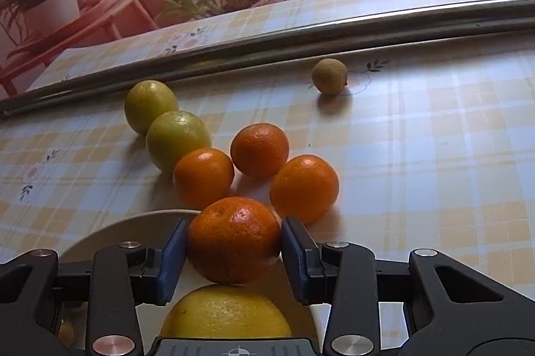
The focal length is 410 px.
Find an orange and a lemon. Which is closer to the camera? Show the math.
Orange: pixel (202, 172), depth ≈ 24.9 cm
Lemon: pixel (148, 99), depth ≈ 32.7 cm
Compare the depths: 24.9 < 32.7
Answer: orange
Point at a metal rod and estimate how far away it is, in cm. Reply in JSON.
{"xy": [498, 16], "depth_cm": 25.9}
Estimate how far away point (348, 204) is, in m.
0.224
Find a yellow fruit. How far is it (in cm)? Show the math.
Position in the image: (175, 133)
Edges: (150, 154), (201, 120)
Size in pixels = √((201 - 150)² + (154 - 120)²) = 61 px
Real size ≈ 4.3 cm
Distance from the camera = focal length × real size / size in pixels = 410 × 4.3 / 61 = 28.9 cm
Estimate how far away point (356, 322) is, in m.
0.065
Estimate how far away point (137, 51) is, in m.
0.520
